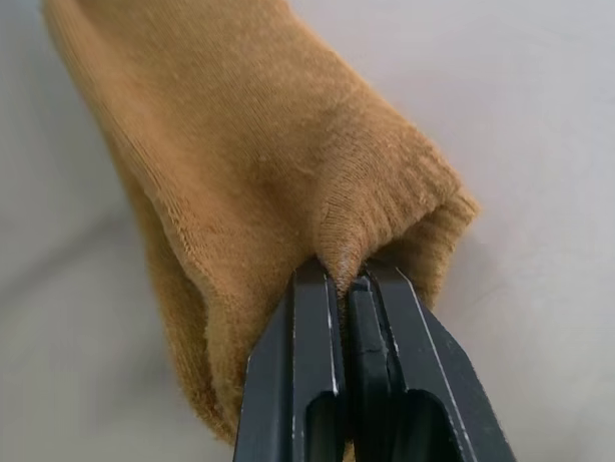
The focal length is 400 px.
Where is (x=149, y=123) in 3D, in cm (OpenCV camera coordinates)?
(-4.4, -3.0, 10.9)

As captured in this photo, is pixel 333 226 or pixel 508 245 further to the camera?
pixel 508 245

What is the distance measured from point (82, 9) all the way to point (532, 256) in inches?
6.32

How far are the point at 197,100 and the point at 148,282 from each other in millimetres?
54

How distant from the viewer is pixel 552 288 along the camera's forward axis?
0.358ft

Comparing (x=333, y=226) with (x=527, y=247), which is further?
(x=527, y=247)

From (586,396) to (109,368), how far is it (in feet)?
0.392

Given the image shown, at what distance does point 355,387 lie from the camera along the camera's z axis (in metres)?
0.063

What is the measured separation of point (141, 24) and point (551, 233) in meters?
0.141

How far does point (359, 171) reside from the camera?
0.300 ft

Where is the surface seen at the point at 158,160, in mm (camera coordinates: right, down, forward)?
(-39, -18, 101)

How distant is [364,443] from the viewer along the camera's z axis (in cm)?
6.2

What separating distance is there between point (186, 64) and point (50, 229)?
0.064m

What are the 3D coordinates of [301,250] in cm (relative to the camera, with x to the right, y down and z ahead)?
(-0.1, 0.5, 9.4)

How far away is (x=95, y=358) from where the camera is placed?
100mm

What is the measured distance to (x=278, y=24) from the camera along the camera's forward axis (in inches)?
4.58

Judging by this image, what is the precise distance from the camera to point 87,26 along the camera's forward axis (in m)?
0.123

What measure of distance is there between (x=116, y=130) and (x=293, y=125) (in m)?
0.048

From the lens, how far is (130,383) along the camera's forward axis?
96 millimetres

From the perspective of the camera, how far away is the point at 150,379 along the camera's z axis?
0.095 m

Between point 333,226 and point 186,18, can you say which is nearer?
point 333,226
